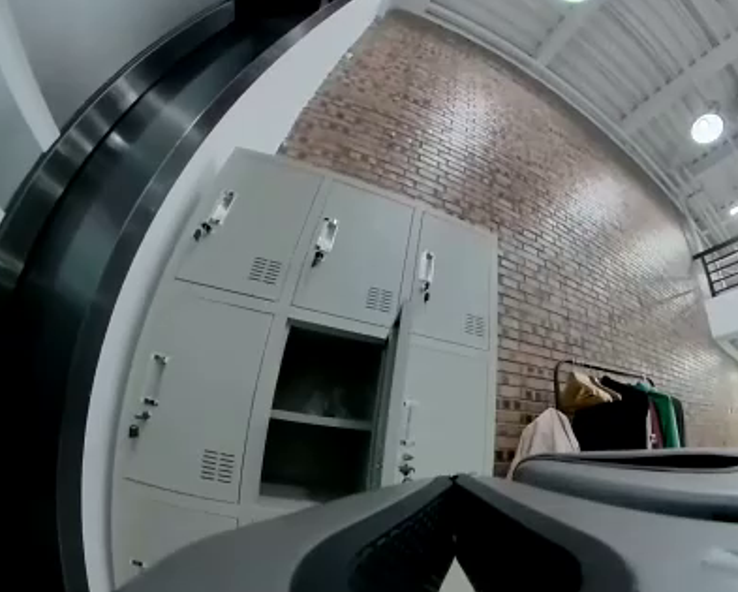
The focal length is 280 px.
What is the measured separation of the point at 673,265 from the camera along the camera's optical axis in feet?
7.597

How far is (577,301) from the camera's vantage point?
4.962ft

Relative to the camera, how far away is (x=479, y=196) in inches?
63.70

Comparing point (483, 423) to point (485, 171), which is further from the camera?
point (485, 171)

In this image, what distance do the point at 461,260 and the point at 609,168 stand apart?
342.0 cm

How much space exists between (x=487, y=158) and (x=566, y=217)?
75.9 cm

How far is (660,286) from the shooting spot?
6.549ft

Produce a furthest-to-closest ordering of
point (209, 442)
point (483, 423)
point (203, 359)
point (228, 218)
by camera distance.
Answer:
point (228, 218)
point (483, 423)
point (203, 359)
point (209, 442)

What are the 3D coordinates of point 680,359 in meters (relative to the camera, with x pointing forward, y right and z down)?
(1.683, 3.044, 0.516)

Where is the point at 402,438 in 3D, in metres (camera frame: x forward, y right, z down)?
(0.608, 0.068, 0.333)

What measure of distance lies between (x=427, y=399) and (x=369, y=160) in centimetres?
130.3

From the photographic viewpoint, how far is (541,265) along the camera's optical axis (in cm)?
154.0

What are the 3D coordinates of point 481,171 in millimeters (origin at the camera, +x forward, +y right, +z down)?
(1723, 694, -839)

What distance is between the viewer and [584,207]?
6.535 ft

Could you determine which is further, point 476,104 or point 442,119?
point 476,104

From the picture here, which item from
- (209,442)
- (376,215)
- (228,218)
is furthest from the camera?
(376,215)

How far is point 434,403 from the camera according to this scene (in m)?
0.660

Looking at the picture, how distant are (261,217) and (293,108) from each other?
3.087 ft

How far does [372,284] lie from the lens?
29.82 inches

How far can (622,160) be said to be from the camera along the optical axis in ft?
9.556

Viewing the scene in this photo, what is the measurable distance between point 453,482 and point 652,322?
2.944m

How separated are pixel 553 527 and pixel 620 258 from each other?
285.2 cm

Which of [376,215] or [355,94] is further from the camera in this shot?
[355,94]
